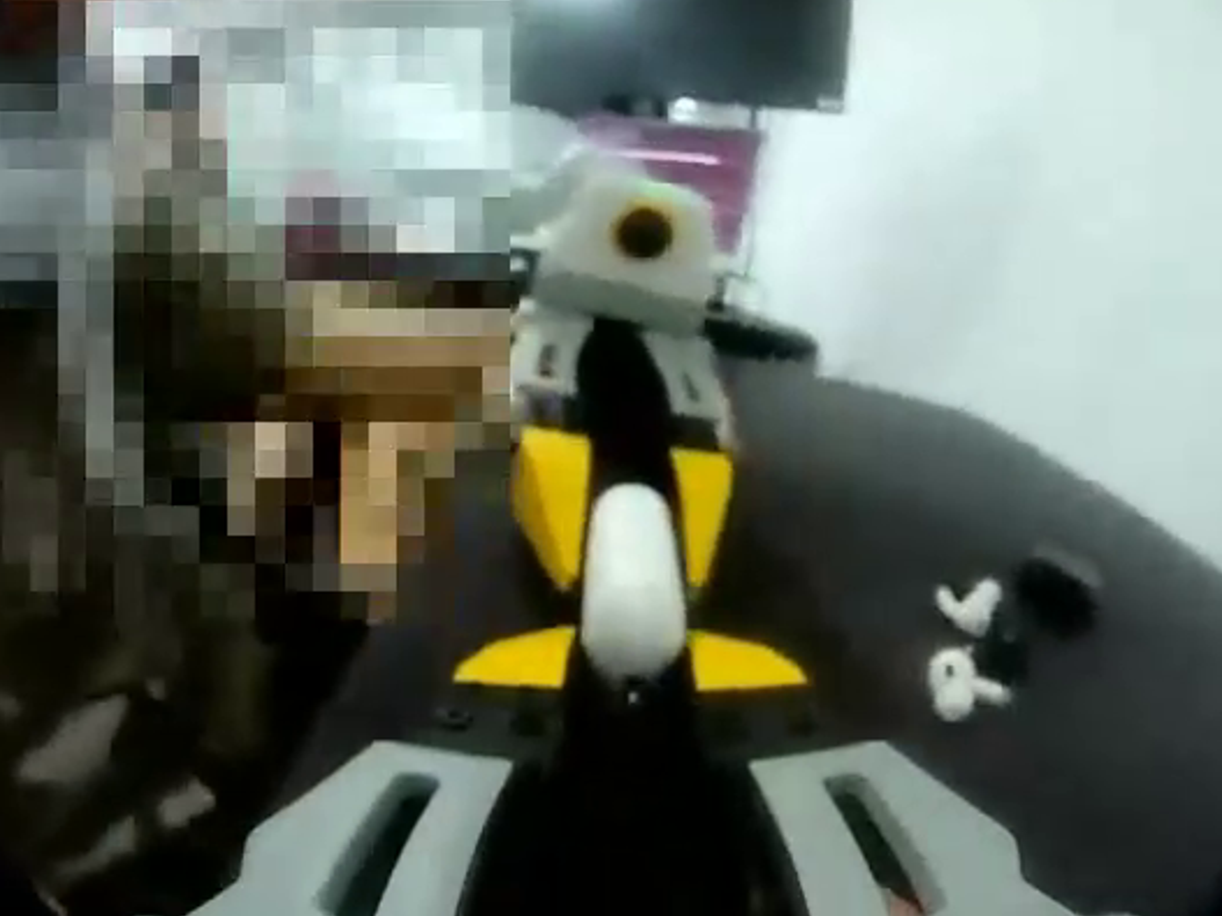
- Could you check if the earphones at pixel [954, 682] is to the left or right of the charging case at pixel [631, 587] in this image?
- right
- Is the 0.01 meters finger gap wide enough to fit the charging case at pixel [631, 587]? Answer yes or no.
- no
